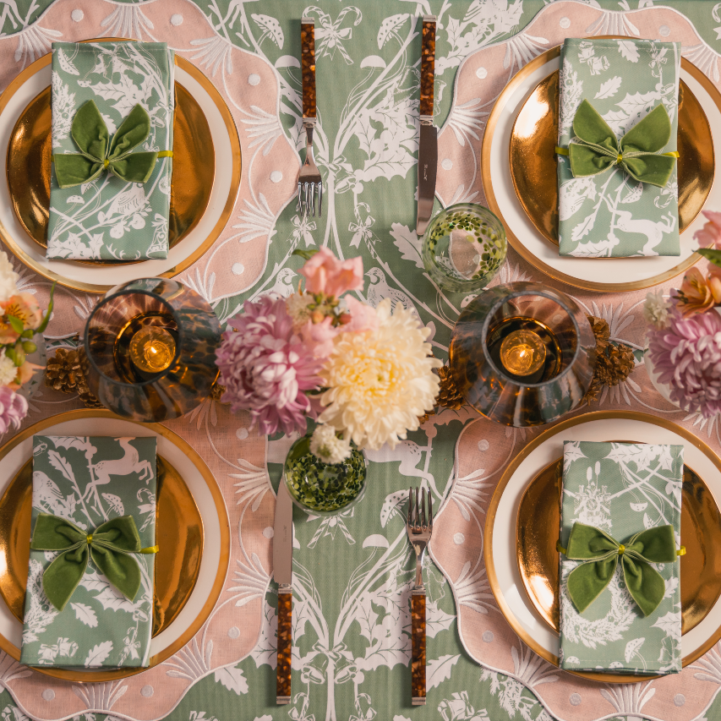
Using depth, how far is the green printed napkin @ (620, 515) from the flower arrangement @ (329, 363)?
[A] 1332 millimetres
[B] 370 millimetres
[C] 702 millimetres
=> [B] 370 millimetres
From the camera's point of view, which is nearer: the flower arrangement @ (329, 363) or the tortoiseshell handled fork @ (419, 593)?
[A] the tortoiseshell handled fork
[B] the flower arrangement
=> [B] the flower arrangement
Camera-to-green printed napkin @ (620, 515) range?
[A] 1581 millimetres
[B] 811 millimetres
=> [B] 811 millimetres
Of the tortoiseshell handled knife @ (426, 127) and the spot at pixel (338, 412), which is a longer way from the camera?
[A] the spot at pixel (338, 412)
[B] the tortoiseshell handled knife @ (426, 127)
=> [B] the tortoiseshell handled knife @ (426, 127)
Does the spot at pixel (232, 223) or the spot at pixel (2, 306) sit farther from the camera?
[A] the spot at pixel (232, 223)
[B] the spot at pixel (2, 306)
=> [A] the spot at pixel (232, 223)
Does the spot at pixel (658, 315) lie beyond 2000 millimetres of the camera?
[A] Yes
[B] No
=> [B] No
